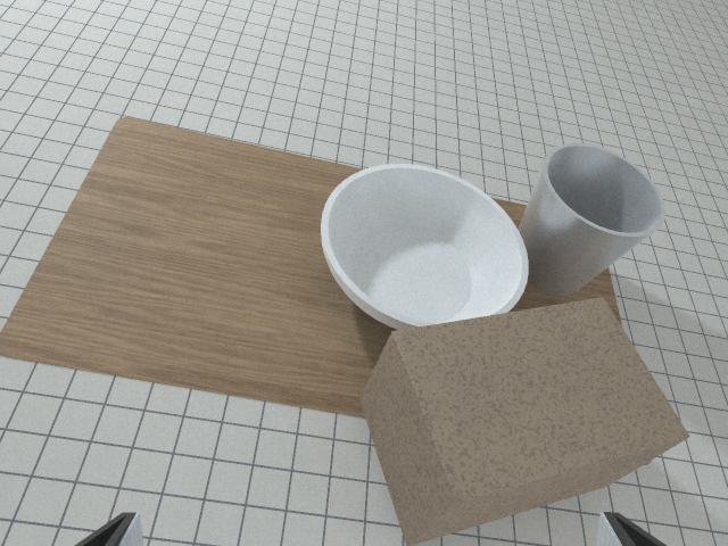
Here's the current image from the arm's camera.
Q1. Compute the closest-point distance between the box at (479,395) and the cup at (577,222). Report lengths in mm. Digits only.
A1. 48

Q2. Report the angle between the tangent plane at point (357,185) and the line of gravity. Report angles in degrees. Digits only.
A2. 17

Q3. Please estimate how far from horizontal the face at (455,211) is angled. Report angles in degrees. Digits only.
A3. 56

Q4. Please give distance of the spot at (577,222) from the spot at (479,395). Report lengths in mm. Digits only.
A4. 144

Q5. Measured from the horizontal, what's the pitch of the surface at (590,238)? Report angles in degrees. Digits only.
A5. 81

